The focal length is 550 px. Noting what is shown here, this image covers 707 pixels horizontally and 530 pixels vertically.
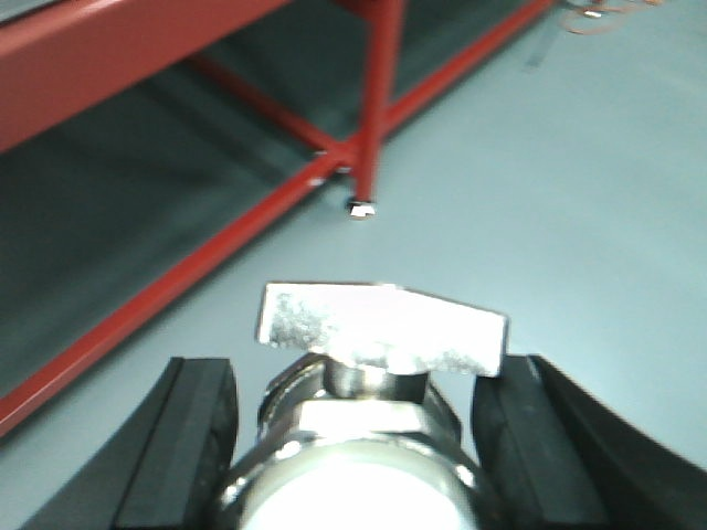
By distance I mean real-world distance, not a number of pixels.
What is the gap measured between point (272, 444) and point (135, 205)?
146.7cm

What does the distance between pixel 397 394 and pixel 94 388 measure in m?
1.18

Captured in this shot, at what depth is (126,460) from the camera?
0.300 ft

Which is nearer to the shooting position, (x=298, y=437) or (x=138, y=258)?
(x=298, y=437)

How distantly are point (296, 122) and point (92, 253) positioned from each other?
678mm

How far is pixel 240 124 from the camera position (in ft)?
5.49

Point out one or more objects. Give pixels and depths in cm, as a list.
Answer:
- grey floor (574, 166): 160.7 cm

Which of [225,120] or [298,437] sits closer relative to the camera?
[298,437]

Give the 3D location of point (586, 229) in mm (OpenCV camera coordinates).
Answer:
(617, -47, 1454)

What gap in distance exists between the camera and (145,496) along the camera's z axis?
84 millimetres

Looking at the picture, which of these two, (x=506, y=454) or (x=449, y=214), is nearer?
(x=506, y=454)

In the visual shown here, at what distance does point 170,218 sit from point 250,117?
461 millimetres

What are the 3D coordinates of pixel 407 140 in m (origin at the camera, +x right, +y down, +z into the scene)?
(0.163, -0.321, 1.646)

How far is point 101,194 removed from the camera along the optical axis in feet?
4.86

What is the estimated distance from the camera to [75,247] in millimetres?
1370

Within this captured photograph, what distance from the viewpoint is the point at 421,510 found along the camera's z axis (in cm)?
8.5

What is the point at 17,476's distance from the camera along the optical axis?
1023mm

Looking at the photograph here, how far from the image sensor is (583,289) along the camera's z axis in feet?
4.37
